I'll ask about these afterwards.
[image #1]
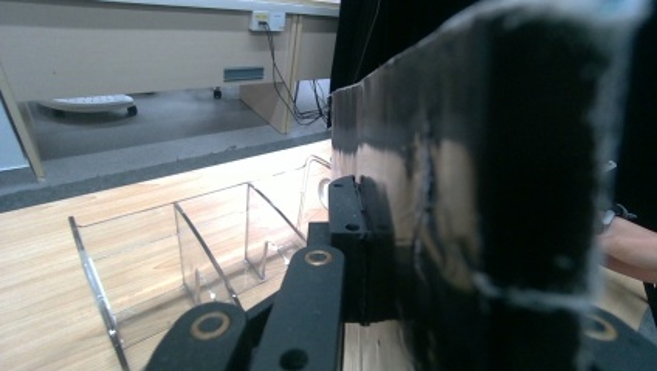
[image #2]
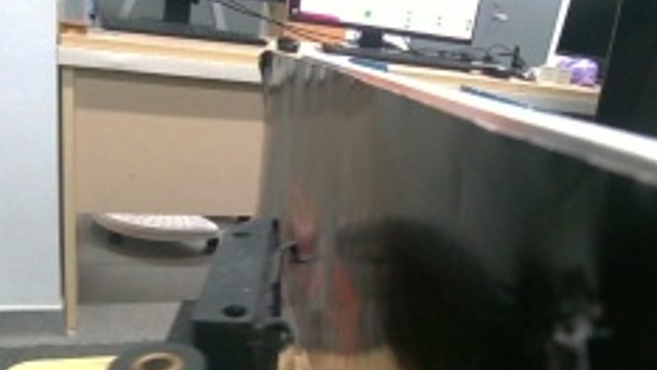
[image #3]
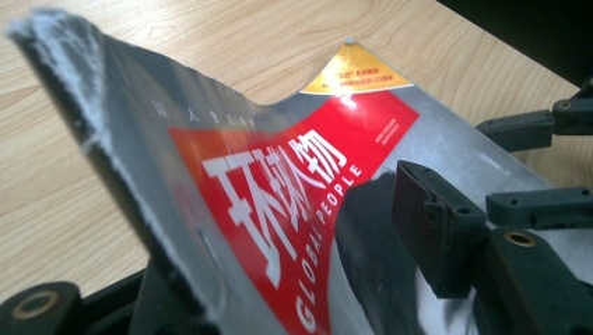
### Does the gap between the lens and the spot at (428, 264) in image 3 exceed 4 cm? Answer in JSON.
{"answer": true}

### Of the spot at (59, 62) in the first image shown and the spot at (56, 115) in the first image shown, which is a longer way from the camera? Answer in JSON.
{"answer": "spot at (56, 115) in the first image shown"}

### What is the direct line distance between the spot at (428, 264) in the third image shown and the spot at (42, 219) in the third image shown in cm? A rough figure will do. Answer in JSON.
{"answer_cm": 14}

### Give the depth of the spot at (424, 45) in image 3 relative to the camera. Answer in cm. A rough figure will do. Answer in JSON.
{"answer_cm": 25}

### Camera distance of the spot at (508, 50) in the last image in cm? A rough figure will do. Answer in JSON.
{"answer_cm": 27}

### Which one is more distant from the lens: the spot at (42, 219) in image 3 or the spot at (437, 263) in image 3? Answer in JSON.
{"answer": "spot at (42, 219) in image 3"}

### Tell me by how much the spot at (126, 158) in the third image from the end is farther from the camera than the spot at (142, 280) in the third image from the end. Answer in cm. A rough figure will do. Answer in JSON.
{"answer_cm": 114}

